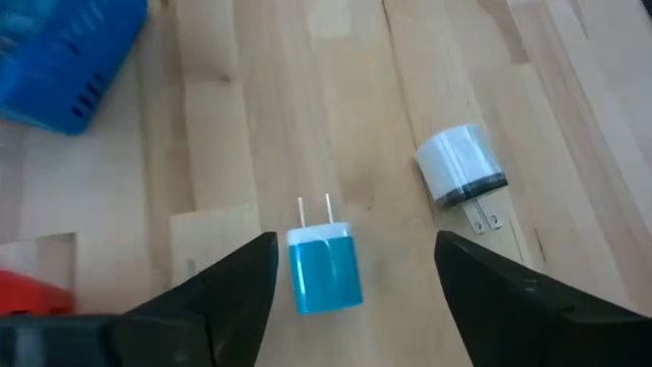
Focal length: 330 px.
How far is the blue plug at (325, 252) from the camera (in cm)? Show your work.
Actual span ≈ 2.7 cm
Endpoints: (288, 258), (354, 248)
Span in pixels = √((354 - 288)² + (258 - 248)²) = 67 px
Depth = focal length × actual span / span in pixels = 330 × 2.7 / 67 = 13.3 cm
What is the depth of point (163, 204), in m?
0.163
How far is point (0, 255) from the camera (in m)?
0.152
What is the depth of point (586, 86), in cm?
20.2
